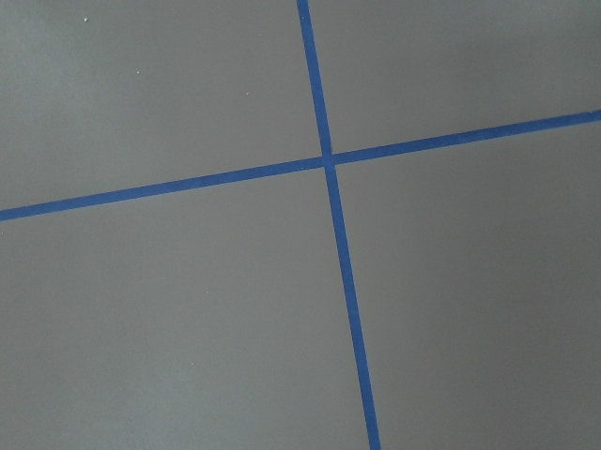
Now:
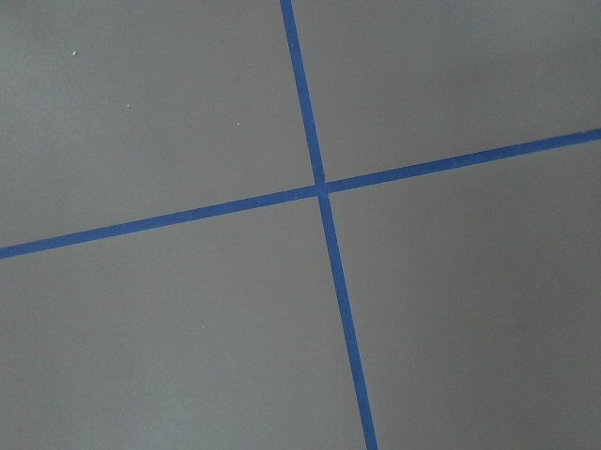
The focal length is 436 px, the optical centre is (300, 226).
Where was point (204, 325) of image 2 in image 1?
[207, 292]
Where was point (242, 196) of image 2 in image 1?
[249, 165]
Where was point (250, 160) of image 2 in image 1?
[258, 130]
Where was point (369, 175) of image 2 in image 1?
[376, 148]
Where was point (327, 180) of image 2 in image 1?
[334, 152]
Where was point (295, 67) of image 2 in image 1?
[305, 38]
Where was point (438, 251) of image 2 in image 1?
[441, 226]
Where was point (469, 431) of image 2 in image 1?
[466, 404]
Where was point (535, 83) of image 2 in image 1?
[544, 61]
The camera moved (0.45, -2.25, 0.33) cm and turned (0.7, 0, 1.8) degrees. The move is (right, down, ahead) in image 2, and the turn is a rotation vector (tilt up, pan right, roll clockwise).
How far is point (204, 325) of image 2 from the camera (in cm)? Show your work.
In image 1: (207, 292)
Lens distortion: small
Without the rotation = (207, 292) rotated by (-0.7, 0, -1.8) degrees = (209, 300)
Shift in y = 300 - 325 = -25 px
Pixels from centre = 300 - 226 = 74 px
Depth = (focal length · move down - pixels from centre · move ahead) / shift = (436 · (-2.25) - 74 · 0.33) / (-25) = (-981 - 24.42) / (-25) = -1005.42 / (-25) = 40.2 cm
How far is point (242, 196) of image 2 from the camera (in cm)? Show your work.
In image 1: (249, 165)
Lens distortion: small
Without the rotation = (249, 165) rotated by (-0.7, 0, -1.8) degrees = (247, 172)
Shift in y = 172 - 196 = -24 px
Pixels from centre = 172 - 226 = -54 px
Depth = (focal length · move down - pixels from centre · move ahead) / shift = (436 · (-2.25) - (-54) · 0.33) / (-24) = (-981 - (-17.82)) / (-24) = -963.18 / (-24) = 40.1 cm
